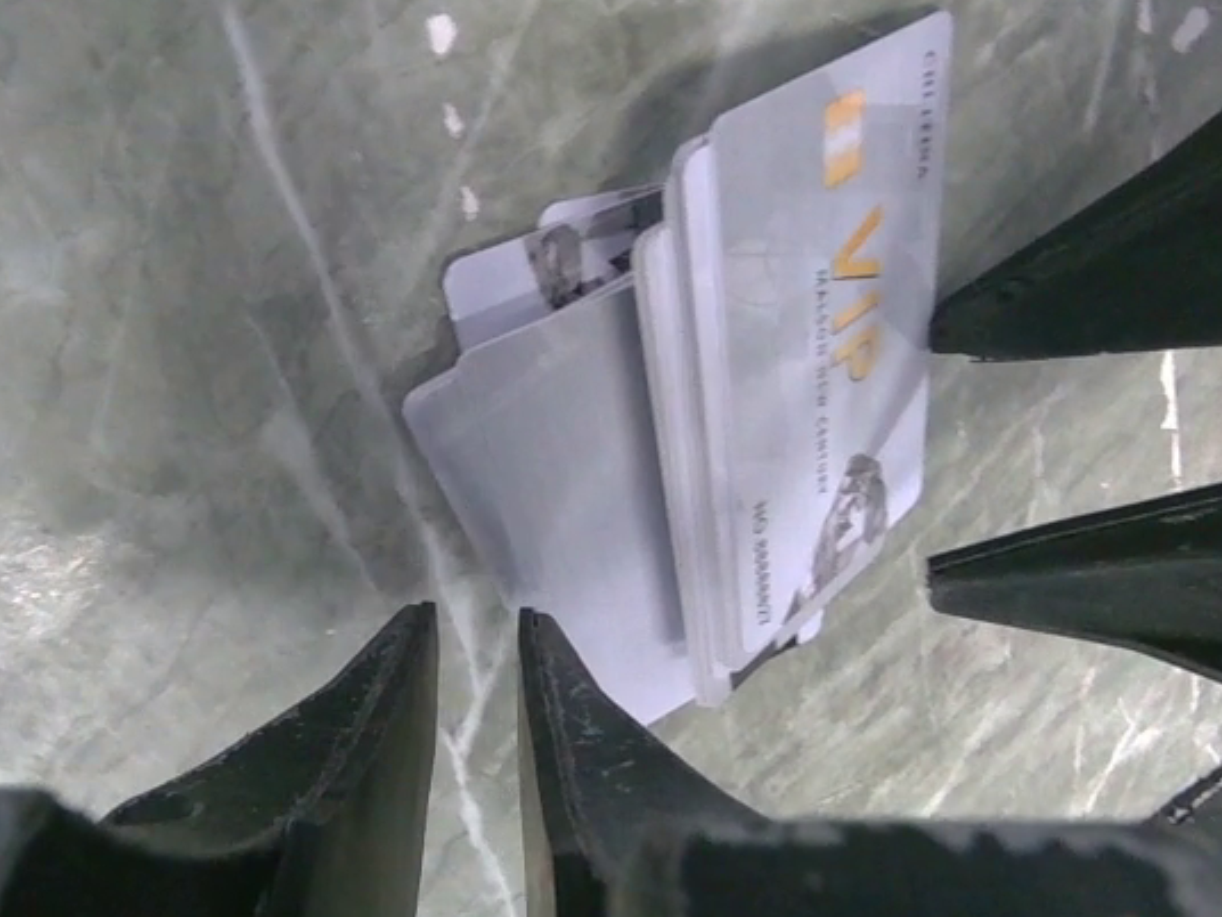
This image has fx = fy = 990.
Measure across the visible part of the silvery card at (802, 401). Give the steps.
True span ≈ 8.8 cm
Endpoints: (791, 630), (819, 69)
Span in pixels = √((819 − 791)² + (630 − 69)²) = 562 px
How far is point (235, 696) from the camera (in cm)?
15.6
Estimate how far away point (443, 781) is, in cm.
18.4
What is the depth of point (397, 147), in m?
0.122
